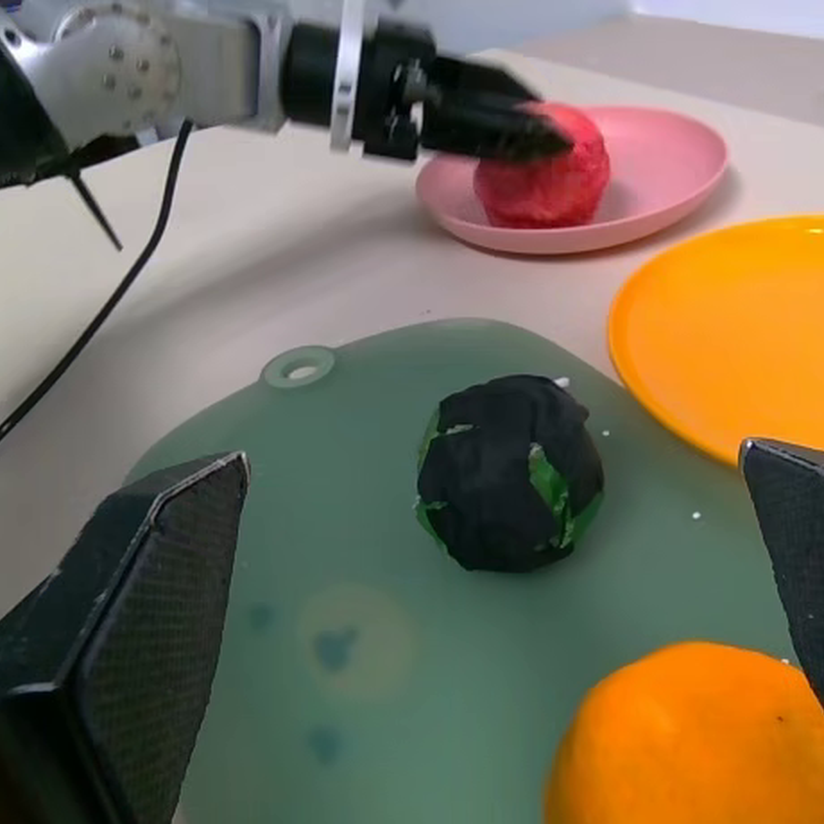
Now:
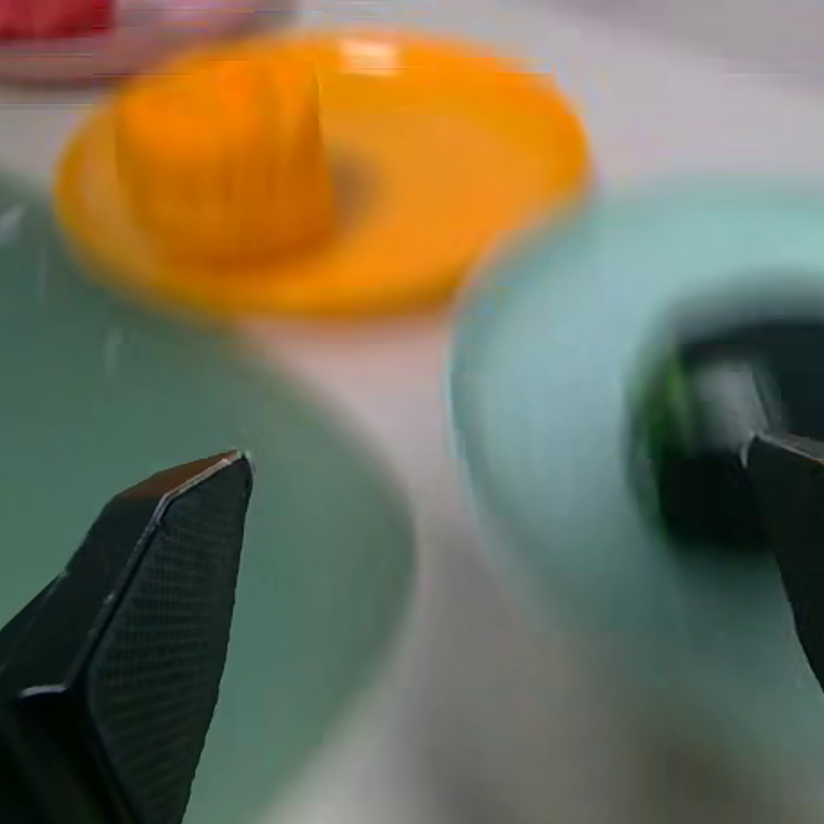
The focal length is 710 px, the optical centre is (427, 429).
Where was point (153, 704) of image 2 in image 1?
on the gripper
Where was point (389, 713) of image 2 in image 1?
out of view
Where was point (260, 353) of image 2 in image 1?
hidden
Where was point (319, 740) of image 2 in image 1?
out of view
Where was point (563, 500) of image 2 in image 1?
out of view
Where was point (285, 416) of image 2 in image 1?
out of view
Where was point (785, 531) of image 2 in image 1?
on the gripper
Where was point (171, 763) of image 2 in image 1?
on the gripper
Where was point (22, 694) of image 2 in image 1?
on the gripper
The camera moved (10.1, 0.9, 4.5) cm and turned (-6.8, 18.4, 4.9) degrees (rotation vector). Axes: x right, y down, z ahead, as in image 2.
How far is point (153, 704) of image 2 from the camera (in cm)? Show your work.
Match in image 1: it moves with the camera, so can't triangulate
Estimated depth ≈ 6.6 cm
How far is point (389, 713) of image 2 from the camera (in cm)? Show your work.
Match in image 1: out of view, so can't triangulate
Estimated depth ≈ 14.8 cm
